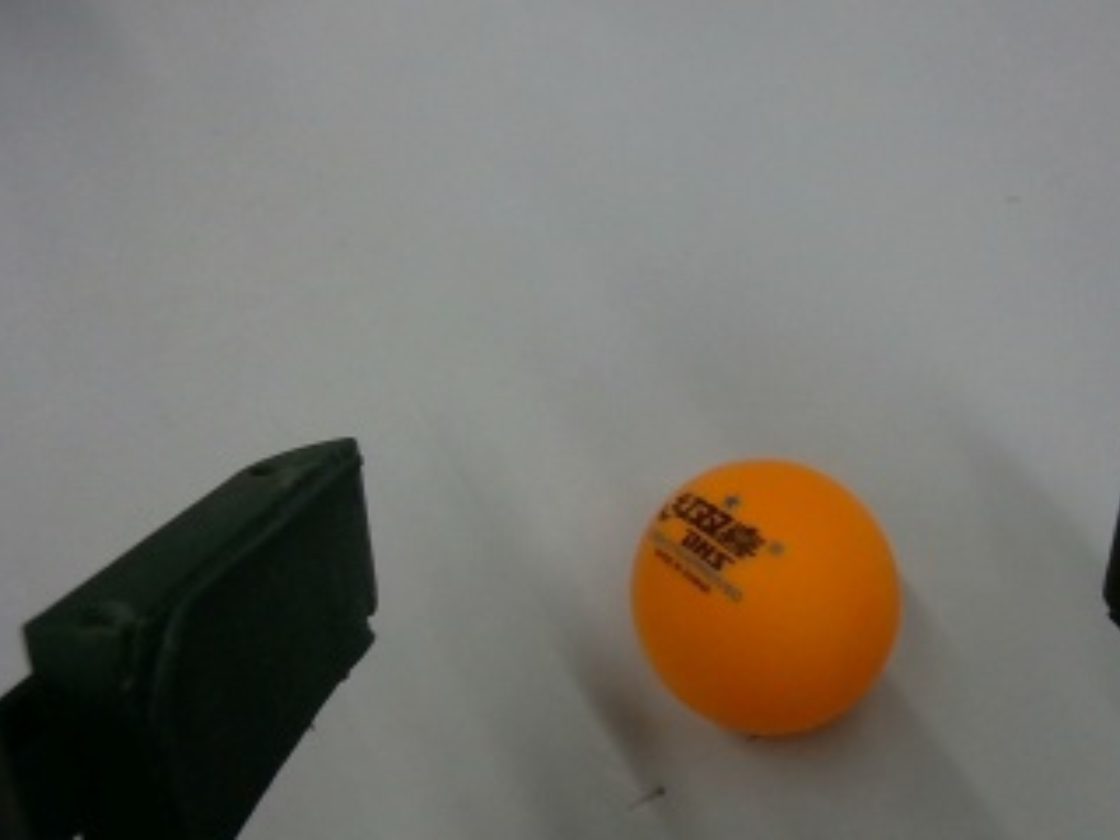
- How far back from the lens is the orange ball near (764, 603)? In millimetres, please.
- 94 millimetres
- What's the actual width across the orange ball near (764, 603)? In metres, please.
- 0.036 metres
